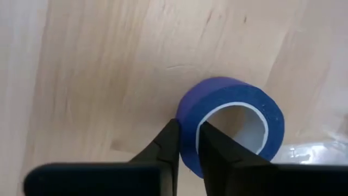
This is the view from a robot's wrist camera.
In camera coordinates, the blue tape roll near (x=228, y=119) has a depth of 12.5 cm.
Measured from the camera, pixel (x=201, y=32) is 10.5 cm away.
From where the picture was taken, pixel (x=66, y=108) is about 9.9 cm away.
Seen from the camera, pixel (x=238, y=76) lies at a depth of 11.9 cm.
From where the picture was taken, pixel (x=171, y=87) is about 11.0 cm away.
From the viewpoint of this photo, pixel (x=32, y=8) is 8.4 cm away.
